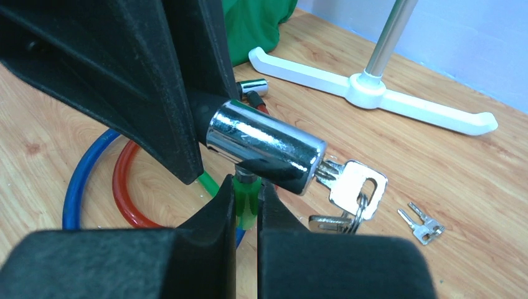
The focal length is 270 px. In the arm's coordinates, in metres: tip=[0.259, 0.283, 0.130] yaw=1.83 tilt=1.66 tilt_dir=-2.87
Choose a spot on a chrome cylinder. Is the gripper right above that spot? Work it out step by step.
Chrome cylinder: at (272, 149)
Going straight down, the gripper lands at: (236, 264)
Gap right in the picture ≈ 0.002 m
Gap up in the picture ≈ -0.030 m, after correcting for the viewing angle (in raw pixels, the point is above the landing spot)
Picture right, in the arm's axes = (cos(yaw), sin(yaw)) = (cos(1.83), sin(1.83)) = (-0.256, 0.967)
Picture up, in the arm's axes = (-sin(yaw), cos(yaw)) = (-0.967, -0.256)
Move = gap right · picture right + gap up · picture up = 0.002 · (-0.256, 0.967) + (-0.030) · (-0.967, -0.256) = (0.028, 0.010) m
New position = tip + move = (0.259, 0.283) + (0.028, 0.010) = (0.287, 0.293) m
Distance to move = √(0.028² + 0.010²) = 0.030 m
Lined up (within 0.02 m)? 0.030 ≥ 0.02, so no
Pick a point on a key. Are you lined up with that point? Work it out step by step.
Key: at (428, 230)
Going straight down, the gripper lands at: (236, 264)
Gap right in the picture ≈ 0.193 m
Gap up in the picture ≈ 0.043 m
Picture right, in the arm's axes = (cos(yaw), sin(yaw)) = (cos(1.83), sin(1.83)) = (-0.256, 0.967)
Picture up, in the arm's axes = (-sin(yaw), cos(yaw)) = (-0.967, -0.256)
Move = gap right · picture right + gap up · picture up = 0.193 · (-0.256, 0.967) + 0.043 · (-0.967, -0.256) = (-0.091, 0.176) m
New position = tip + move = (0.259, 0.283) + (-0.091, 0.176) = (0.168, 0.459) m
Distance to move = √((-0.091)² + 0.176²) = 0.198 m
Lined up (within 0.02 m)? 0.198 ≥ 0.02, so no
